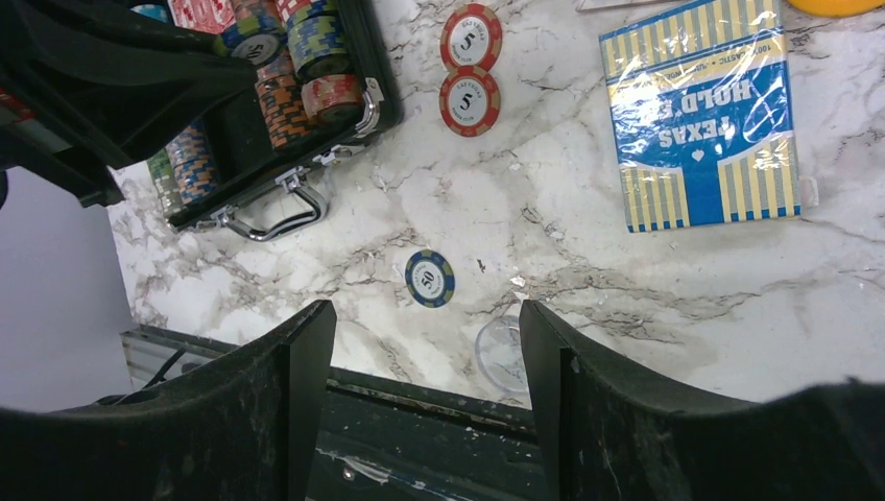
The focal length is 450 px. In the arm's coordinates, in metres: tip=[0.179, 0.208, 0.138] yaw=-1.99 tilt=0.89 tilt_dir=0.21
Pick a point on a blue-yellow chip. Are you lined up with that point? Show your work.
Blue-yellow chip: pixel (428, 268)
Where the gripper would land if lowered straight down: (571, 250)
Gap right in the image ≈ -0.097 m
Gap up in the image ≈ -0.023 m
Image right, in the arm's axes = (cos(yaw), sin(yaw)) = (cos(-1.99), sin(-1.99)) = (-0.407, -0.913)
Image up, in the arm's axes = (-sin(yaw), cos(yaw)) = (0.913, -0.407)
Move = gap right · image right + gap up · image up = -0.097 · (-0.407, -0.913) + (-0.023) · (0.913, -0.407) = (0.018, 0.098) m
Goal = tip + move = (0.179, 0.208) + (0.018, 0.098) = (0.197, 0.306) m
Length of the move = √(0.018² + 0.098²) = 0.100 m
Lined up (within 0.02 m)? 0.100 ≥ 0.02, so no
